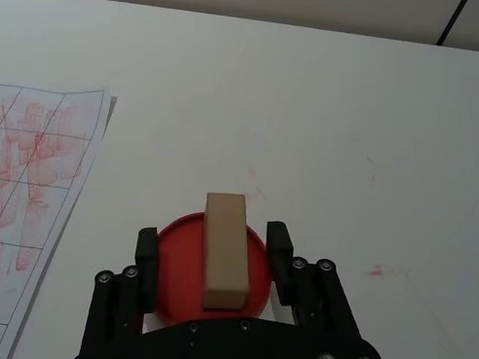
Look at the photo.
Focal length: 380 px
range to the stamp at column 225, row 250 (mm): 159
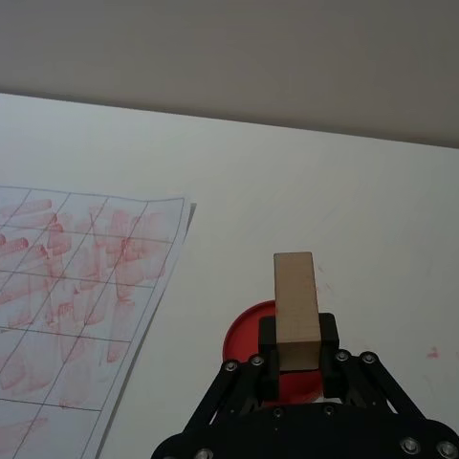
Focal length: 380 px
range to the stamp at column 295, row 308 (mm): 164
